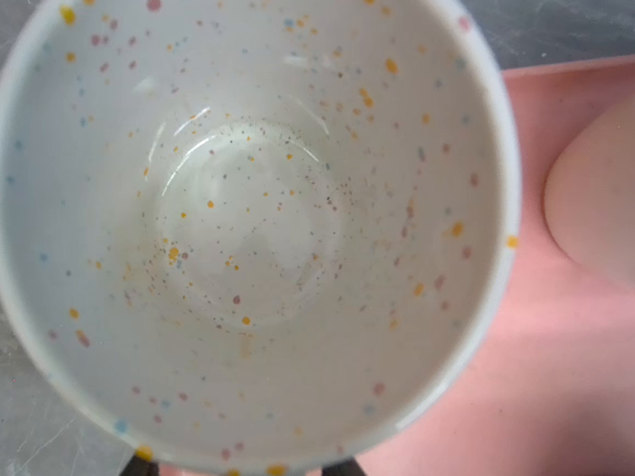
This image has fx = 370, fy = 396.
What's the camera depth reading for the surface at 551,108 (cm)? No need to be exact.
18
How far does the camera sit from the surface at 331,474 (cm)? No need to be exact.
9
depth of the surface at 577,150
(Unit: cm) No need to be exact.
16
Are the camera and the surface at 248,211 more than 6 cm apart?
yes
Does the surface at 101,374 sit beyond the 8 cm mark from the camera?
no
